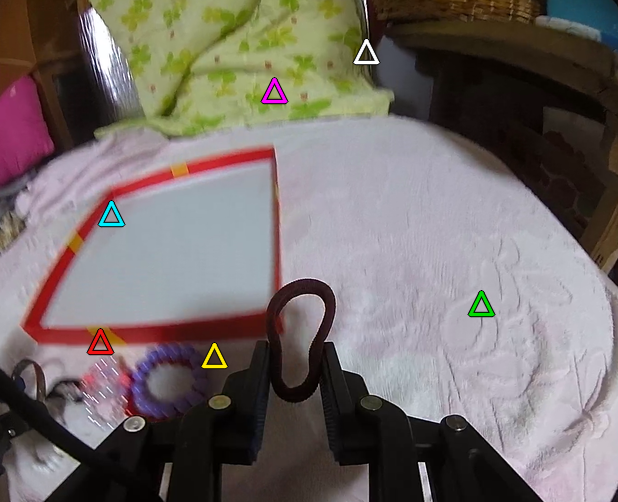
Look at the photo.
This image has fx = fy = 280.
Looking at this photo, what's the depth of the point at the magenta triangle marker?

About 66 cm.

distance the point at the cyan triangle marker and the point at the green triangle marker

About 46 cm.

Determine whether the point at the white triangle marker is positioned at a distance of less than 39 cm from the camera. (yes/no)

No.

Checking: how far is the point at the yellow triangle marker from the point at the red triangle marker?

About 10 cm.

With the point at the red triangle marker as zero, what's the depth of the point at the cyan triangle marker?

About 17 cm.

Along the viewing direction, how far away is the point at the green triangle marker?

About 19 cm.

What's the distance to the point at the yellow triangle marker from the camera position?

About 17 cm.

